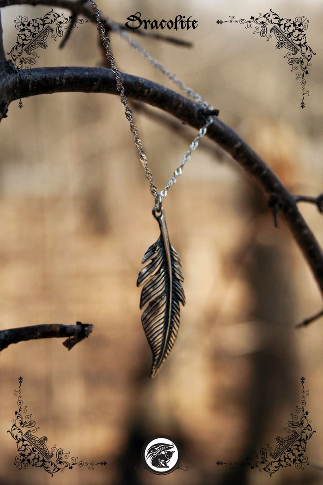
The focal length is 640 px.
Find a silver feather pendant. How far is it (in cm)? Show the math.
Position in the image: (160, 294)
Endpoints: (153, 376), (160, 204)
Apparent size = √((160 − 153)² + (376 − 204)²) = 172 px
True size ≈ 4.1 cm
Distance = focal length × true size / apparent size = 640 × 4.1 / 172 = 15.3 cm
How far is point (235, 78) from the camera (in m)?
0.22
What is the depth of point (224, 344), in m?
0.22
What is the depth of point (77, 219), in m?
0.22
